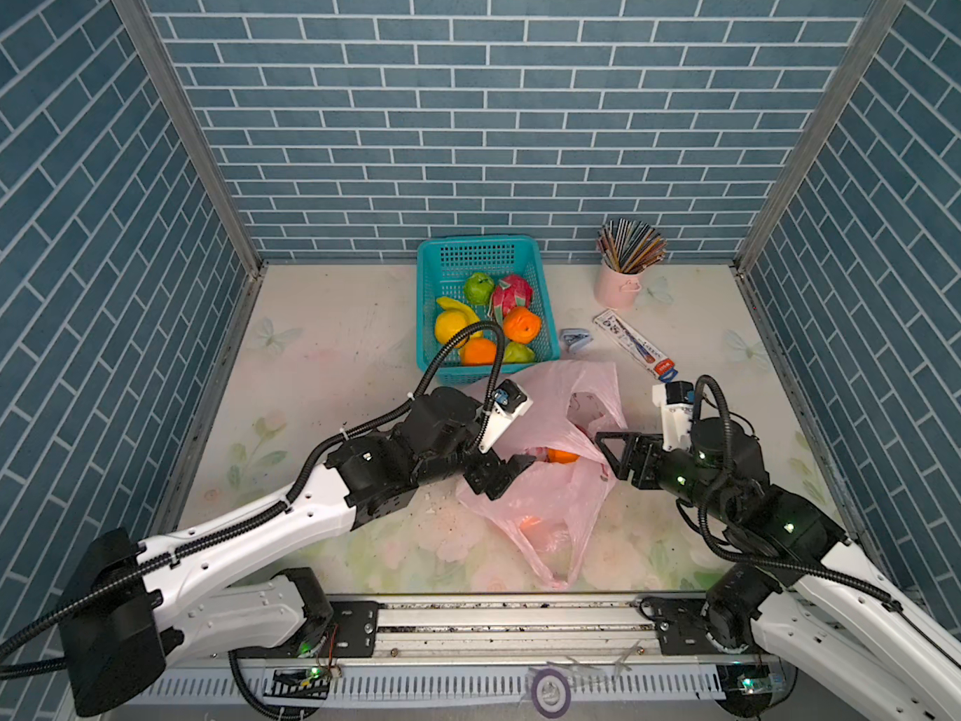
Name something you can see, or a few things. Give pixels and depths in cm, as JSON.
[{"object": "pink metal pencil bucket", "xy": [615, 290], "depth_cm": 110.1}, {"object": "aluminium base rail", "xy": [457, 635], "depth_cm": 75.9}]
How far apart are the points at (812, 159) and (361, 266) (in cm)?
99.6
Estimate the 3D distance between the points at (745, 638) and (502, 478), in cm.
37.4
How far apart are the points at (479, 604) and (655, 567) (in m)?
0.282
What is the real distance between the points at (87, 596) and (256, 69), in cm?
83.7
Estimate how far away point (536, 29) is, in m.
0.858
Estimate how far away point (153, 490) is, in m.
0.898
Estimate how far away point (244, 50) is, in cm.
88.4
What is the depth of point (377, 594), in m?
0.788
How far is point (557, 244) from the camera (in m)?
1.221
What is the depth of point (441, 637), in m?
0.754
